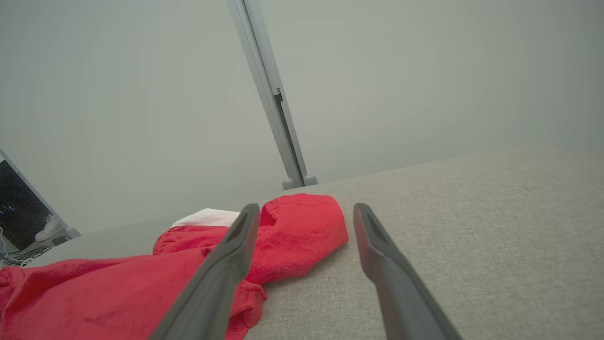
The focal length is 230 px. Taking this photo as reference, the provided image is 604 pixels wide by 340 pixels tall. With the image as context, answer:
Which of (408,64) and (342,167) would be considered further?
(342,167)

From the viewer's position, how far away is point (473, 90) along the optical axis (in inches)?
22.12

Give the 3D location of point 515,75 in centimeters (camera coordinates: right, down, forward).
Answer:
(51.0, -27.3, 53.3)

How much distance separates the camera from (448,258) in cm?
19.8

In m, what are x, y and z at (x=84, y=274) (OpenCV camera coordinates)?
(-0.192, 0.075, 0.198)

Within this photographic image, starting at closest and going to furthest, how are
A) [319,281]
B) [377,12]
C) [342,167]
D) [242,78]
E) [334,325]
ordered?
1. [334,325]
2. [319,281]
3. [377,12]
4. [242,78]
5. [342,167]

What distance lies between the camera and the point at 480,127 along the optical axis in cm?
60.4

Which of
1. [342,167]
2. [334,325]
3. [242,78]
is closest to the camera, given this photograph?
[334,325]

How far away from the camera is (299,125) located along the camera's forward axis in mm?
651

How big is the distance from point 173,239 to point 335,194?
0.22 meters

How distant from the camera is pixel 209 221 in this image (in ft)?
0.95

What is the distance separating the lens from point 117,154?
0.74 m

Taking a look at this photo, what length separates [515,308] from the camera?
0.498 feet

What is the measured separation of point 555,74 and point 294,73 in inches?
24.78

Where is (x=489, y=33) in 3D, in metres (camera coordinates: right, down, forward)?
(0.419, -0.350, 0.499)

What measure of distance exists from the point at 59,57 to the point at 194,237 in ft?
2.53

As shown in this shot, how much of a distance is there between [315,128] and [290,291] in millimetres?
517

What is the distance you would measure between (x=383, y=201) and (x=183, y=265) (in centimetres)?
23.1

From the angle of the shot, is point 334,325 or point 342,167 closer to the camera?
point 334,325

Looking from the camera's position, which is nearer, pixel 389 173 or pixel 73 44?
pixel 389 173

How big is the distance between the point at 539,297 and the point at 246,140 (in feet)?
2.17

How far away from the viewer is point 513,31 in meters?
0.49

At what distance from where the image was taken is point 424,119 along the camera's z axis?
0.61 m
